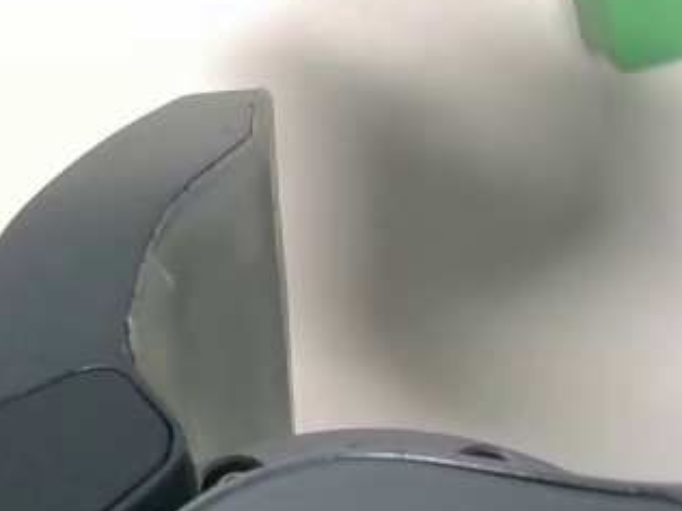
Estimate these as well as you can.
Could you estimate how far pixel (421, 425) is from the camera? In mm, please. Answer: Close to 302 mm.
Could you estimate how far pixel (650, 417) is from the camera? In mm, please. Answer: Close to 299 mm.
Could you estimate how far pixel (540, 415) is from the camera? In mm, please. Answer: Close to 299 mm.
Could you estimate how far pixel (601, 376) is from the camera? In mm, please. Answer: Close to 291 mm.
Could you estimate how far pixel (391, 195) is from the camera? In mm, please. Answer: Close to 259 mm.
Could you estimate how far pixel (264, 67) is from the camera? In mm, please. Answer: Close to 239 mm.
